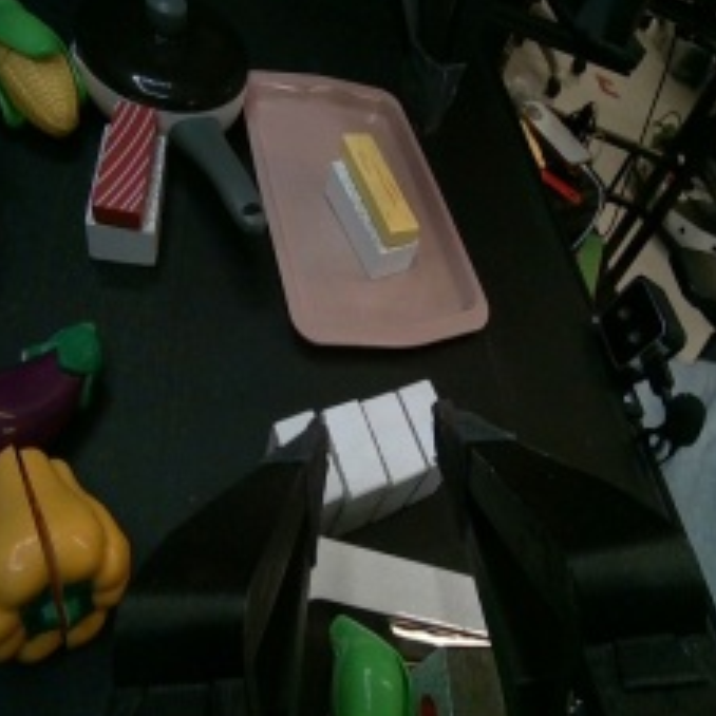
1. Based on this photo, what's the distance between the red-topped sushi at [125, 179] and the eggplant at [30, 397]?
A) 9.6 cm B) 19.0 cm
A
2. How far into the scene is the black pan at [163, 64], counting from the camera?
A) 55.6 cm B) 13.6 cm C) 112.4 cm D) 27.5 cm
D
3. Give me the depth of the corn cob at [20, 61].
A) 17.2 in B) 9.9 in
B
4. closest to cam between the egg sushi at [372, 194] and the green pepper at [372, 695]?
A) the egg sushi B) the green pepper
B
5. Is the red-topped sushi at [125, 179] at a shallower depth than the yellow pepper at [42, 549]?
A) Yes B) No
B
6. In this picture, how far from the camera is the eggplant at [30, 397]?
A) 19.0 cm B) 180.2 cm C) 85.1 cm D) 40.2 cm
A
